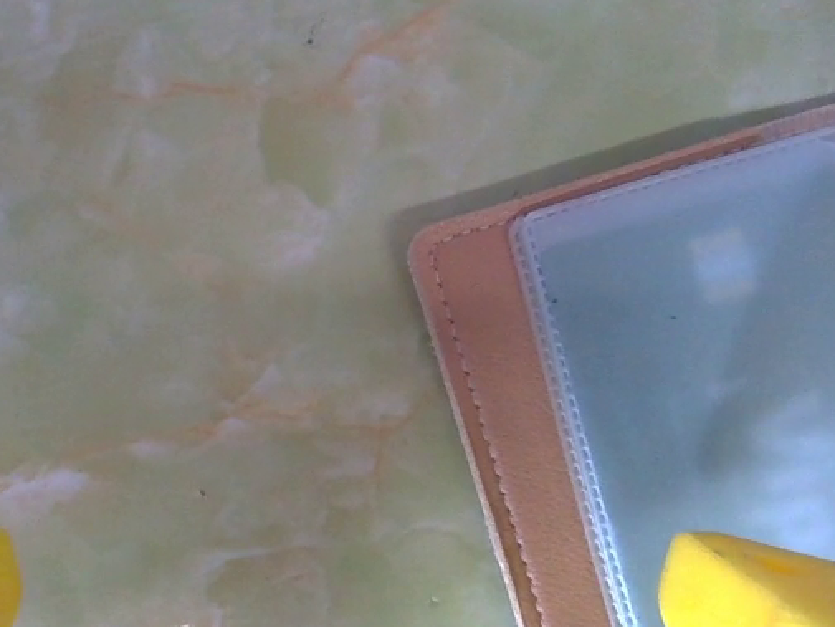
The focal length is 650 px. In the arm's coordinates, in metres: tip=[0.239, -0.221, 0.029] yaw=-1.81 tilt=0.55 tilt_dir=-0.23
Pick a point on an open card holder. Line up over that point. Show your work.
Open card holder: at (480, 404)
Where the gripper would land: (339, 497)
Offset right in the image ≈ 0.024 m
Offset up in the image ≈ 0.017 m
Image right, in the arm's axes = (cos(yaw), sin(yaw)) = (cos(-1.81), sin(-1.81)) = (-0.237, -0.972)
Image up, in the arm's axes = (-sin(yaw), cos(yaw)) = (0.972, -0.237)
Move = offset right · image right + offset up · image up = 0.024 · (-0.237, -0.972) + 0.017 · (0.972, -0.237) = (0.011, -0.027) m
Goal = tip + move = (0.239, -0.221) + (0.011, -0.027) = (0.250, -0.248) m
Length of the move = √(0.011² + (-0.027)²) = 0.029 m
Lined up already (within 0.02 m)? 0.029 ≥ 0.02, so no
